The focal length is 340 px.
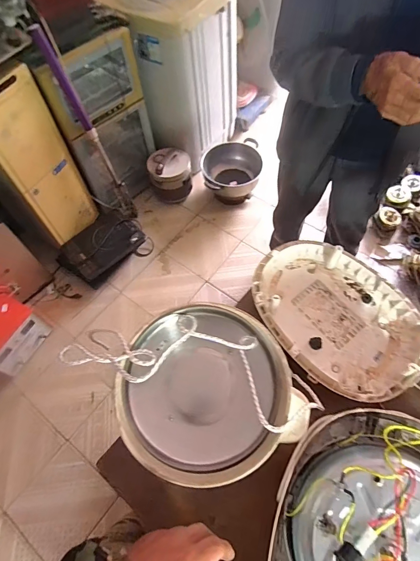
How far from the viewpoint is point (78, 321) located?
1492 millimetres

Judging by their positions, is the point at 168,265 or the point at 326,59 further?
the point at 168,265

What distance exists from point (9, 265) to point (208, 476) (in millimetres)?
1255

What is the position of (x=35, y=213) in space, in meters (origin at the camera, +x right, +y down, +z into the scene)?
(-0.699, -0.269, 1.368)

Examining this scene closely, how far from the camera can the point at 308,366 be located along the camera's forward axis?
612 mm

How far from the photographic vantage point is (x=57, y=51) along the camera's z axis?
3.760 ft

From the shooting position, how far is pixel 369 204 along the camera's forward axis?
3.337 ft

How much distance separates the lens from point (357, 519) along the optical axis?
1.296 ft

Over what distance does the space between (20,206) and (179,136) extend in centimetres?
81.9

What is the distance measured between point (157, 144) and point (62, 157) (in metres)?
0.498

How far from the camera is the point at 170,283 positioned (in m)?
1.609

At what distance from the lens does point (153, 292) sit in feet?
5.197

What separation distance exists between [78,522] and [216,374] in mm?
1043

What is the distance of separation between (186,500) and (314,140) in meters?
0.813

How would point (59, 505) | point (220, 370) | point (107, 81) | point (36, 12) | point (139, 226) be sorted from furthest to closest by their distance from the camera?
point (139, 226), point (107, 81), point (59, 505), point (36, 12), point (220, 370)

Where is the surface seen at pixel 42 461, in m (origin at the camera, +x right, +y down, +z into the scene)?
(-0.622, 0.672, 1.266)

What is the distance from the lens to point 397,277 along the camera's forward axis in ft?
5.364

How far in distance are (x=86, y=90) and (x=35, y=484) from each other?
146.1 cm

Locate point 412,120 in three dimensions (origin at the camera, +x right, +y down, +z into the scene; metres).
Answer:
(0.331, -0.261, 0.559)

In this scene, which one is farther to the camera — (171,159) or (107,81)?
(171,159)

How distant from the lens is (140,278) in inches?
63.20

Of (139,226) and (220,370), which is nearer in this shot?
(220,370)

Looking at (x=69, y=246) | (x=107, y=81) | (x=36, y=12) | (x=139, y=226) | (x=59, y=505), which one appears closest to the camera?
(x=36, y=12)
